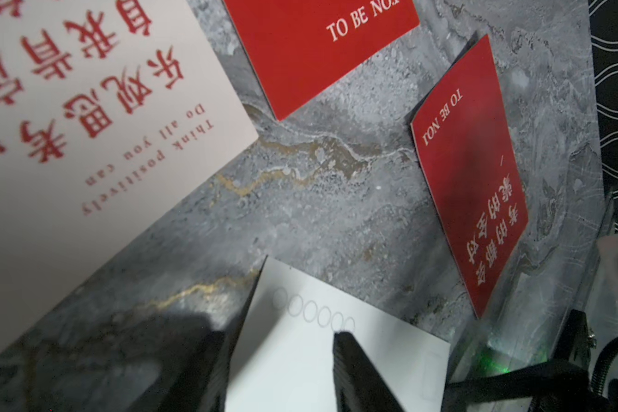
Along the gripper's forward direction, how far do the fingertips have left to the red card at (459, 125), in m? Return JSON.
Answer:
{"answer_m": 0.100}
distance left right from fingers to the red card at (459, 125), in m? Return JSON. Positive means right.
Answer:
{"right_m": 0.096}
